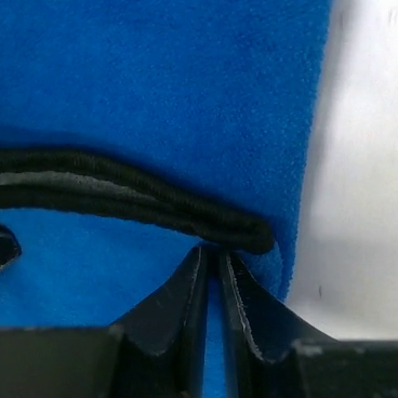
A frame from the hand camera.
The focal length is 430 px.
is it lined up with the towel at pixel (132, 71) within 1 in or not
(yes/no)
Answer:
no
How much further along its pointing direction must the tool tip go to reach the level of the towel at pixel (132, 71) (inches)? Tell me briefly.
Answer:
1.6 in.
